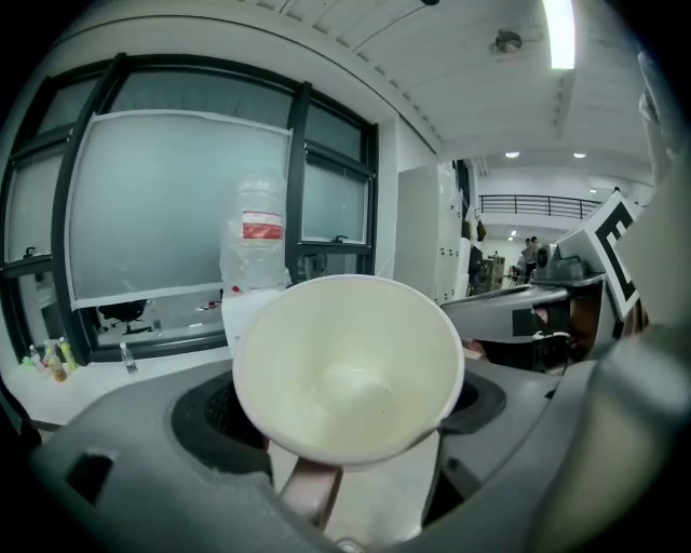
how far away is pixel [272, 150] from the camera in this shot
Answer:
approx. 97.8 cm
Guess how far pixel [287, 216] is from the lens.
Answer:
approx. 107.9 cm
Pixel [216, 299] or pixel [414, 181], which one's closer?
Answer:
pixel [216, 299]
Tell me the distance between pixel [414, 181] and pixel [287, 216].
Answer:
approx. 113.9 cm
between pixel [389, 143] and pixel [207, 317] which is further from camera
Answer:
pixel [389, 143]
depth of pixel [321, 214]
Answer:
approx. 133.2 cm
